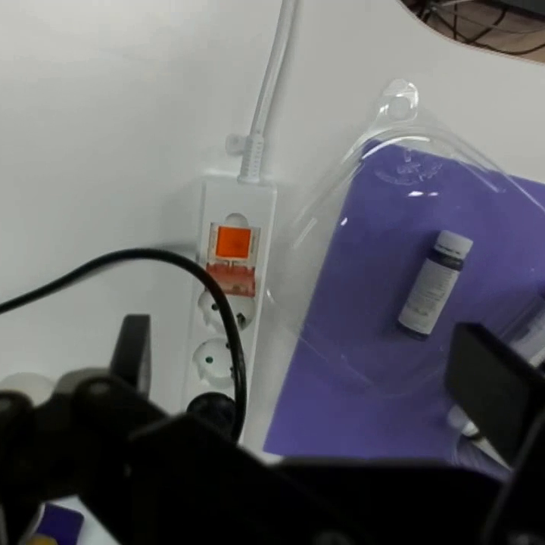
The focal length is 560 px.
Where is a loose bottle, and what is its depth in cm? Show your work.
Pixel: (434, 283)
Endpoints: (411, 332), (457, 234)
Size in pixels = √((457 − 411)² + (332 − 234)²) = 108 px
True size ≈ 7.6 cm
Depth = focal length × true size / size in pixels = 560 × 7.6 / 108 = 39.4 cm
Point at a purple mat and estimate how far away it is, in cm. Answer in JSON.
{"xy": [354, 424], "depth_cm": 44.9}
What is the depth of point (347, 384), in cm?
43.8
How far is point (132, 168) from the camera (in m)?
0.390
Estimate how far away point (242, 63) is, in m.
0.365
